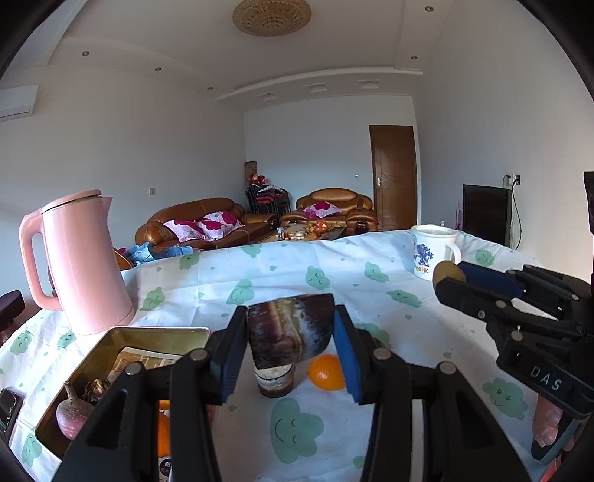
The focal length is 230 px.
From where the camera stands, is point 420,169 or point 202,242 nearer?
point 202,242

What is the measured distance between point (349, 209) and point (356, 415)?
12.279 feet

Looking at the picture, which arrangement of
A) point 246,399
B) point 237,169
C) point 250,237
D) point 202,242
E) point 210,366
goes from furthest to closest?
point 237,169 → point 250,237 → point 202,242 → point 246,399 → point 210,366

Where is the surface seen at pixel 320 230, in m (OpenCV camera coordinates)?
(0.290, -0.223, 2.166)

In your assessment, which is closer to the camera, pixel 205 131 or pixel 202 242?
pixel 202 242

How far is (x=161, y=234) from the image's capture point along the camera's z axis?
86.81 inches

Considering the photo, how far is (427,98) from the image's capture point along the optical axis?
8.427 ft

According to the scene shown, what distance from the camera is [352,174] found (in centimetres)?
405.4

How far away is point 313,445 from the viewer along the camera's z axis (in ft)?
0.42

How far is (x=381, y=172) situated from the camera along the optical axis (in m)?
3.91

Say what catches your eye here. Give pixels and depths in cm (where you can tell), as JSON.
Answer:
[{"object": "white printed mug", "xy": [432, 256], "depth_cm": 36.8}, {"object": "purple root", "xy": [72, 413]}, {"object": "orange", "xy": [162, 426]}, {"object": "tall pink kettle", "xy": [80, 259]}, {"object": "dark brown chunk", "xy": [287, 336], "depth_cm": 10.0}, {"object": "open gold tin", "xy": [111, 345], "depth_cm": 20.3}]

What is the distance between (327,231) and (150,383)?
223.4 centimetres

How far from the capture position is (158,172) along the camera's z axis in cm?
254.8

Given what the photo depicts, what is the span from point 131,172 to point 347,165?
3640 millimetres

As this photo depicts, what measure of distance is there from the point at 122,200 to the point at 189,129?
5.478ft

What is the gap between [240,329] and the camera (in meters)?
0.10

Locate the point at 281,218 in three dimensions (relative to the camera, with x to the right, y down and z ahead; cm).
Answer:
(-15.5, -56.7, 365.1)

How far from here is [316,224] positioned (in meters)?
2.31
